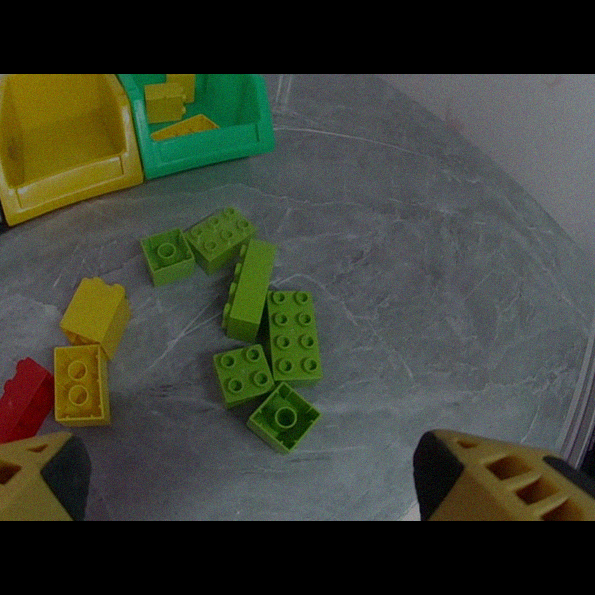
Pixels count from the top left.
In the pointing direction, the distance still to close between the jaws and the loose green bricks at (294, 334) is 0.141 meters.
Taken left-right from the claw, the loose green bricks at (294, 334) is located 0.025 meters right.
